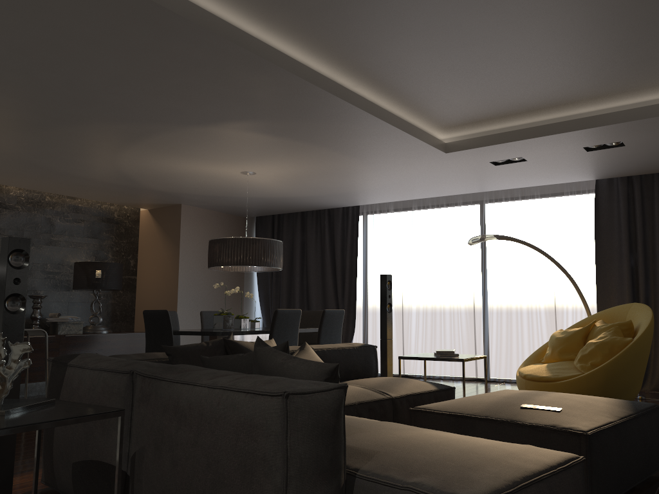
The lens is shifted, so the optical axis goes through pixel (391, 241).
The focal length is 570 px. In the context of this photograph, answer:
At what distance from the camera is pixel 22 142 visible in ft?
17.1

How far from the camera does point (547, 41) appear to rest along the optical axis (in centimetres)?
373

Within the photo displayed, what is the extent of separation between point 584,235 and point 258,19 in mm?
5168

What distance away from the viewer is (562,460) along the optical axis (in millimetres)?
2022

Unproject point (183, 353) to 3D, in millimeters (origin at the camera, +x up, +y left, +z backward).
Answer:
(-664, 1232, -3351)

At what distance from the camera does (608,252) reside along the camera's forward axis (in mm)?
6802

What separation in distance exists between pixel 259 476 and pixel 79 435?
1361 millimetres

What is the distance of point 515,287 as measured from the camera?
25.0 ft

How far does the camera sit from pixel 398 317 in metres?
8.32

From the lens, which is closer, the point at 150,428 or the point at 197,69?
the point at 150,428

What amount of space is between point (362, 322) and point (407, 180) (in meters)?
2.74

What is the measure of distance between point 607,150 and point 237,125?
3.54 m

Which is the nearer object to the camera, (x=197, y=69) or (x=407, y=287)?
(x=197, y=69)

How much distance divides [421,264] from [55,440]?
5.89 meters

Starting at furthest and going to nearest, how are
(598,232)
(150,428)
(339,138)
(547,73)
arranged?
(598,232)
(339,138)
(547,73)
(150,428)

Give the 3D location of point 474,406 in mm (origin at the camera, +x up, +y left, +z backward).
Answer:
(-898, -448, -3070)

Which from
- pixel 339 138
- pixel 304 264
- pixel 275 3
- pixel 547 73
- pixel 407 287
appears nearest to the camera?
pixel 275 3

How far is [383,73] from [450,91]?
0.64 meters

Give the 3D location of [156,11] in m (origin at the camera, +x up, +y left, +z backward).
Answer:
(1.21, 1.24, -2.98)

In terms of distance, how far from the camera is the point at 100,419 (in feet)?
6.71

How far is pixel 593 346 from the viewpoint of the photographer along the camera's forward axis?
482 centimetres

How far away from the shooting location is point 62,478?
2740mm

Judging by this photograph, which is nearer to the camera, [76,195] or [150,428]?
[150,428]
